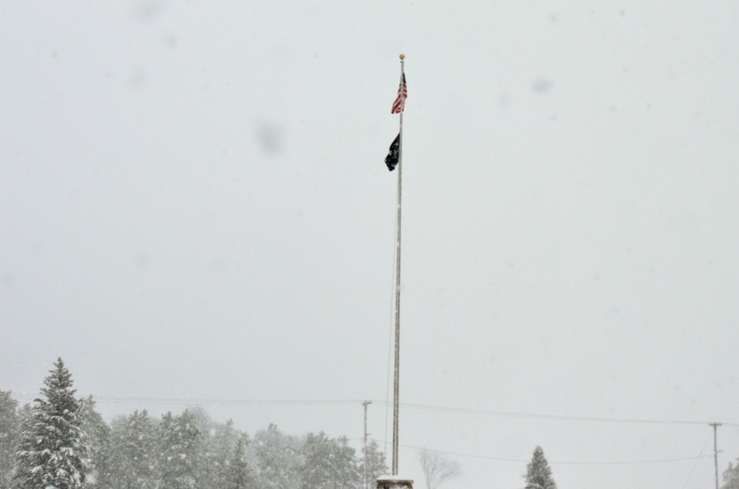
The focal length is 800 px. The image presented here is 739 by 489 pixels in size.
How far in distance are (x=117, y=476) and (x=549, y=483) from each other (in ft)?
110

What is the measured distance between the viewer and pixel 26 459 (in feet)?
165

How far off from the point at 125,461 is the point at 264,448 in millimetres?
19028

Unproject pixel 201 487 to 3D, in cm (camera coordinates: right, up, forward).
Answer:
(-1366, -1980, 6532)

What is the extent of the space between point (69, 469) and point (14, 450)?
653 inches

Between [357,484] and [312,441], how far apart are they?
18.8ft

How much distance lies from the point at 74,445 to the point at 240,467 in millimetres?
12540

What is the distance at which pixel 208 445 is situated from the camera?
73942mm

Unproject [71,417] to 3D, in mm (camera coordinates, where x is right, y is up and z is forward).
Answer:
(-18882, -10945, 50801)

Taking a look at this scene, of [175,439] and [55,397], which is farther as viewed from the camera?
[175,439]

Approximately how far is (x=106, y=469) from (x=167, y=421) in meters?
5.80

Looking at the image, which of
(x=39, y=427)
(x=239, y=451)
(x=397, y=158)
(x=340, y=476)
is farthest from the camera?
(x=340, y=476)

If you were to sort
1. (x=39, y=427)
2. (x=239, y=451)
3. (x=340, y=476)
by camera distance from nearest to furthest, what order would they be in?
(x=39, y=427) → (x=239, y=451) → (x=340, y=476)

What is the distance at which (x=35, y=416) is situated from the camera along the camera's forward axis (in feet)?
166

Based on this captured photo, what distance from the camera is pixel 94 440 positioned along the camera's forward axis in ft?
211

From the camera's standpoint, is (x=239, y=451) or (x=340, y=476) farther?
(x=340, y=476)

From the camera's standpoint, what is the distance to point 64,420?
50.3 m

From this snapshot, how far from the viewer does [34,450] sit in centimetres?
5022

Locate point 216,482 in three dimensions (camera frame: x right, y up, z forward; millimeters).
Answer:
(-12494, -19344, 65237)

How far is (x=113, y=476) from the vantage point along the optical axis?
2504 inches

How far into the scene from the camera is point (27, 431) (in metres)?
51.1

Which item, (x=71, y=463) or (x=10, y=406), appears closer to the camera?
(x=71, y=463)

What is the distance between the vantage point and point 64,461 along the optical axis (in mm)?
49956
